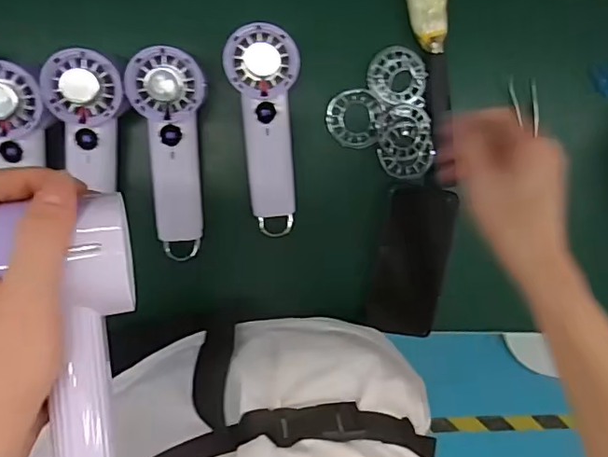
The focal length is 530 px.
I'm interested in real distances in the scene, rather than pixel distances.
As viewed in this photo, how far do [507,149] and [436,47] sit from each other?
197 mm

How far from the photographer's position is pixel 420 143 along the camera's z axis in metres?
0.53

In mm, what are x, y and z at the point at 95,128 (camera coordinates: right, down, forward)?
(-183, -89, 476)

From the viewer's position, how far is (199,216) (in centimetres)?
51.7

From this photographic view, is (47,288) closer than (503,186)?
Yes

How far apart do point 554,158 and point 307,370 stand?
0.22 m

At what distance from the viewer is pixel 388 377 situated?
38.0 centimetres

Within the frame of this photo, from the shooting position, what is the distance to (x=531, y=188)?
1.123 feet

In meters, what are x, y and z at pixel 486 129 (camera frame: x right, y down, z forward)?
(0.130, -0.071, 0.367)

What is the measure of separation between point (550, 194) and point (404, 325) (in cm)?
52.4

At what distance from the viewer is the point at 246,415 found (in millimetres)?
343

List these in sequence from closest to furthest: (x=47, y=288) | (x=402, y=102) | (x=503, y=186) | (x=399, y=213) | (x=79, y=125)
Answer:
(x=47, y=288), (x=503, y=186), (x=79, y=125), (x=402, y=102), (x=399, y=213)

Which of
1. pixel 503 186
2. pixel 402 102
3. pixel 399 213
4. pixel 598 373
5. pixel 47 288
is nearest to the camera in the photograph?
pixel 47 288

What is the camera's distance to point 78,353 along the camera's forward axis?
0.848ft

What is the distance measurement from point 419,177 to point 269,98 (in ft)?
0.57

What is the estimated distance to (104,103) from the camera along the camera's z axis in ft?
1.53

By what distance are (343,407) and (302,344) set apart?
61 mm

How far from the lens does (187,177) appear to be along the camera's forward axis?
503mm

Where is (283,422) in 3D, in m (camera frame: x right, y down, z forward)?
(-0.013, 0.123, 0.340)

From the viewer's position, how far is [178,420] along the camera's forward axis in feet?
1.17

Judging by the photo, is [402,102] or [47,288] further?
[402,102]

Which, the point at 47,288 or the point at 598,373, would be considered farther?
the point at 598,373

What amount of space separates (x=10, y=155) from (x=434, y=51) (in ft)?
1.31
